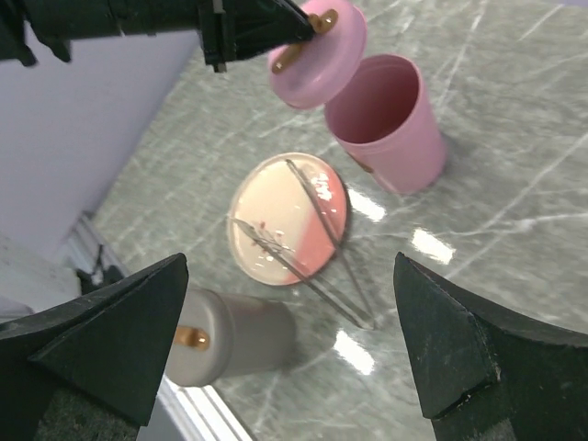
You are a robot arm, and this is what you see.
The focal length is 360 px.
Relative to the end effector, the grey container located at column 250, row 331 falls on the left.
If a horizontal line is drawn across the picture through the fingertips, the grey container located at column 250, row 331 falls below it.
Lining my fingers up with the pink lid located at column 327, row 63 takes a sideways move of 2.7 cm to the right.
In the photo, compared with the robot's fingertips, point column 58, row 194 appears higher.
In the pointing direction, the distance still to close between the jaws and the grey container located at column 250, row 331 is 8.7 cm.
